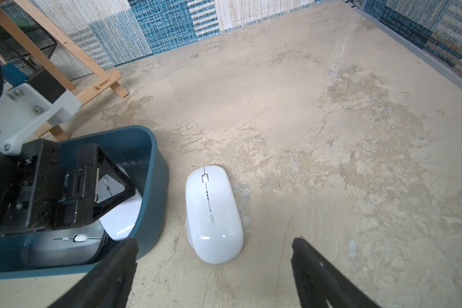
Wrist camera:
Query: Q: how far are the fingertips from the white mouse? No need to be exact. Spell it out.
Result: nine centimetres
